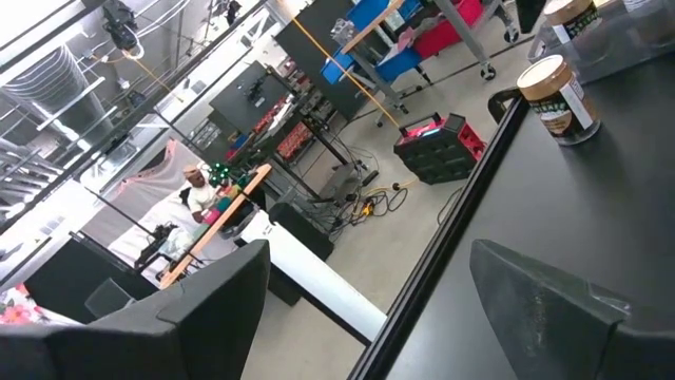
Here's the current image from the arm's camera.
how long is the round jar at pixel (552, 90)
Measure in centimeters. around 12.4 centimeters
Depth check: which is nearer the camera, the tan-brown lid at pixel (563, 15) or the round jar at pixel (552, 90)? the round jar
